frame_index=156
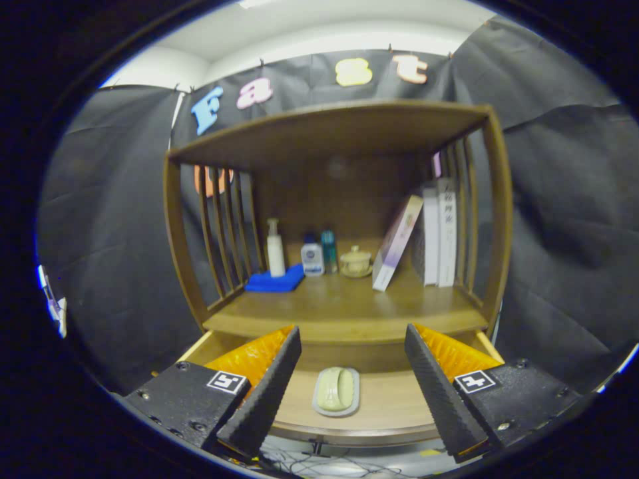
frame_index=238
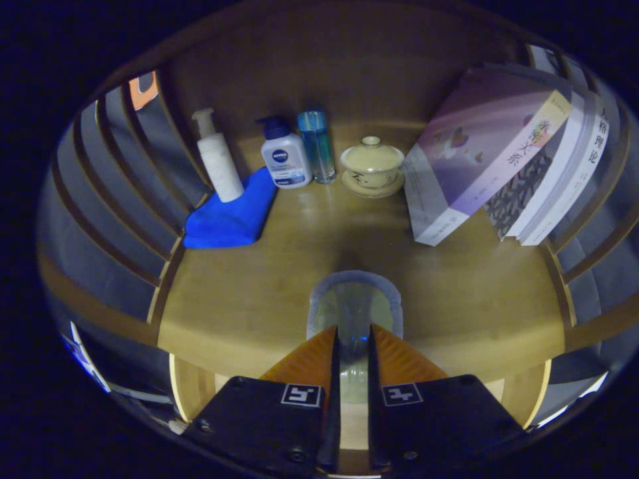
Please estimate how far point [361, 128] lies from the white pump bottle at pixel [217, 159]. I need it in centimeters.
21.5
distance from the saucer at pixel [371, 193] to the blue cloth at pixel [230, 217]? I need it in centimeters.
19.5
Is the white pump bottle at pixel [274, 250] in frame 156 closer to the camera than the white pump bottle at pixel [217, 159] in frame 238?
no
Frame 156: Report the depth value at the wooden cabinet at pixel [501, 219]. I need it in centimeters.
21.1
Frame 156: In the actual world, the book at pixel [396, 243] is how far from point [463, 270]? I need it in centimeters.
15.9
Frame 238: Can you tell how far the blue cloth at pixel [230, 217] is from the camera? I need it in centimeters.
27.9
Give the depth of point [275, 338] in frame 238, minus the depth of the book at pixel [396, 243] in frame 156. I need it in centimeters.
-23.7
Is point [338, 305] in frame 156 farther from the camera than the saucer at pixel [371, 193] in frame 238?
yes
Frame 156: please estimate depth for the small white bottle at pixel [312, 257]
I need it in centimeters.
59.6
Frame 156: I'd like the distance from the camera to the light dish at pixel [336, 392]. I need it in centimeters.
24.5
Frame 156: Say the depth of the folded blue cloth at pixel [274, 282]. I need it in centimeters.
52.9
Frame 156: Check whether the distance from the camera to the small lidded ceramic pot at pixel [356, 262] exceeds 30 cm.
yes
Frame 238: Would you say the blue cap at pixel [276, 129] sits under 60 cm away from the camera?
yes
